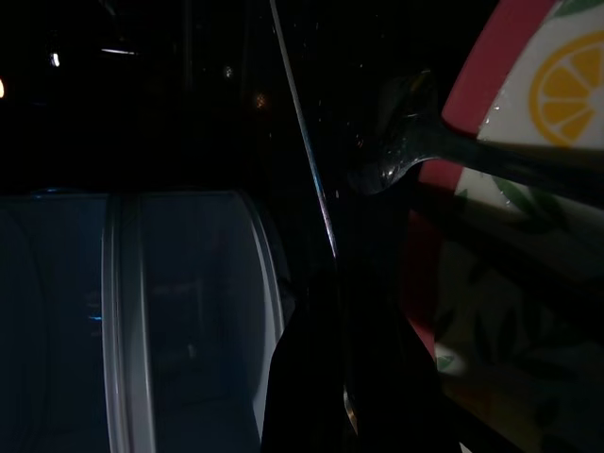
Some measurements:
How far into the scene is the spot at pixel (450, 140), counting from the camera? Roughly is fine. Its depth is about 0.10 m.
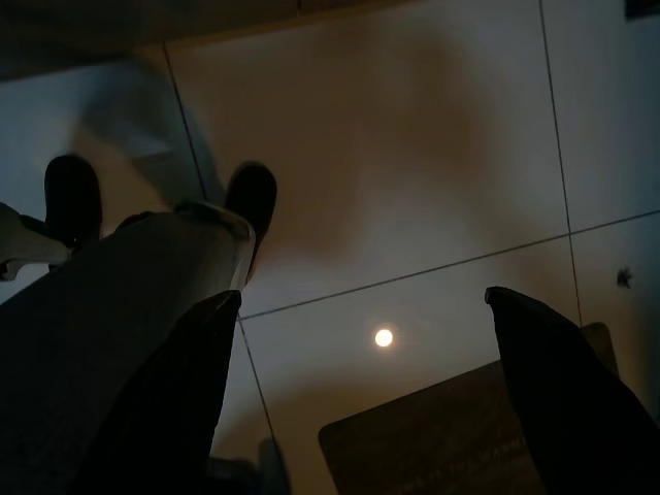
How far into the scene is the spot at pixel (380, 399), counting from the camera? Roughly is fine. Its depth is about 0.70 m.
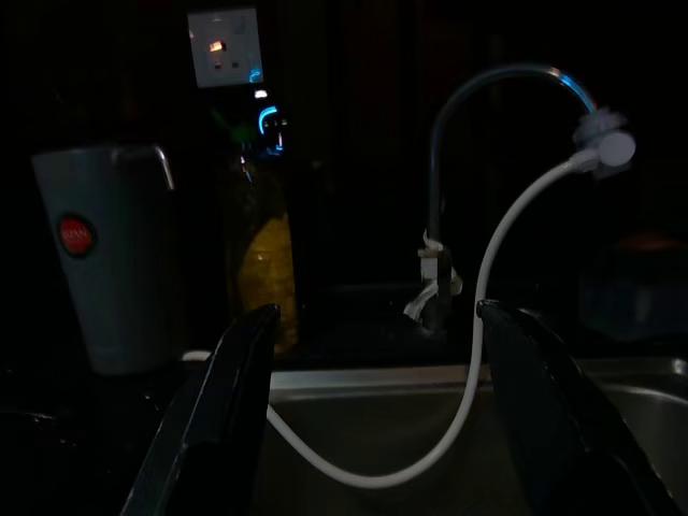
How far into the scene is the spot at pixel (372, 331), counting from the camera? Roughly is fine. Its depth is about 0.53 m.
